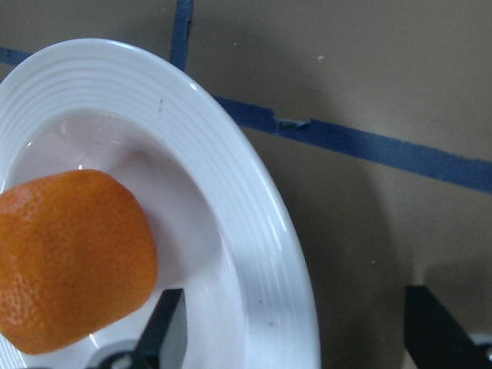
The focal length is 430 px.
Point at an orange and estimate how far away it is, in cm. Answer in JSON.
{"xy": [62, 249], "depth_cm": 15.7}
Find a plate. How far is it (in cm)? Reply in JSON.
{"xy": [95, 103], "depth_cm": 18.1}
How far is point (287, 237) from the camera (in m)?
0.13
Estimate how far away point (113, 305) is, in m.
0.17
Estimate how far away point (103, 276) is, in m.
0.17
